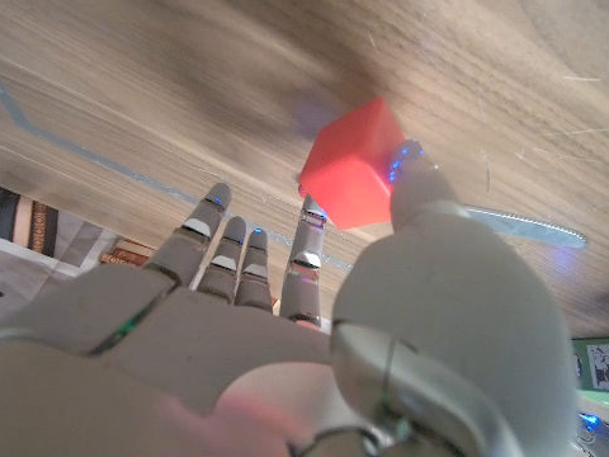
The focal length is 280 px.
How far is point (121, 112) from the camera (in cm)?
22.9
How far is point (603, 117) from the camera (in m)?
0.133
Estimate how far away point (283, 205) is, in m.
0.275
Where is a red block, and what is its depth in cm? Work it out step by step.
Position in the image: (344, 177)
Edge pixels: (332, 123), (386, 219)
Apparent size = sqrt((386 - 332)^2 + (219 - 123)^2) = 110 px
Real size: about 5.4 cm
Depth = focal length * real size / apparent size = 280 * 5.4 / 110 = 13.7 cm
